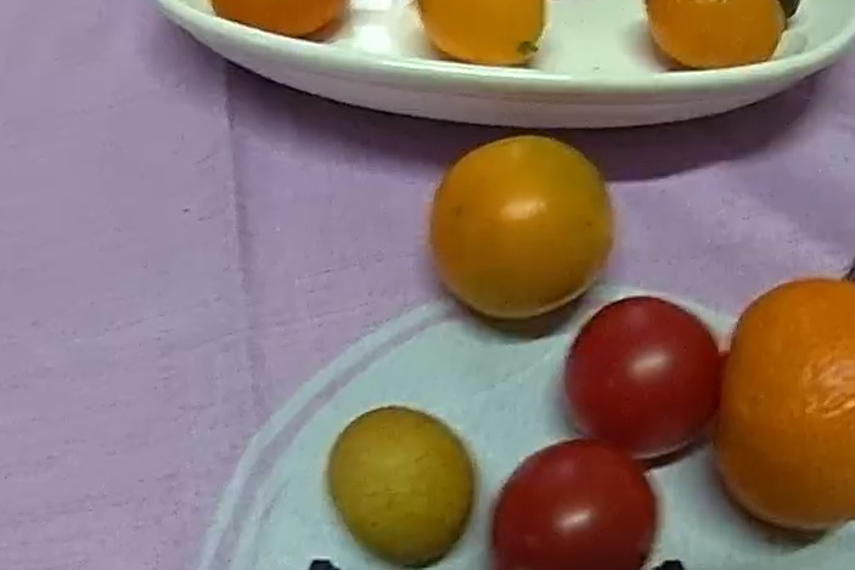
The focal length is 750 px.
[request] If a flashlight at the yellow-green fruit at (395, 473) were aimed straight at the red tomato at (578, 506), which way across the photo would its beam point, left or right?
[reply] right
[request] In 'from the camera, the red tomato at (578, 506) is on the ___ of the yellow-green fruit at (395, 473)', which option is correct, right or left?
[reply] right
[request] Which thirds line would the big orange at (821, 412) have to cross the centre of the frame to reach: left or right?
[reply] left
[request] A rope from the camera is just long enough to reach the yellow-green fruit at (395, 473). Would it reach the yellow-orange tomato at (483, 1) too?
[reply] no
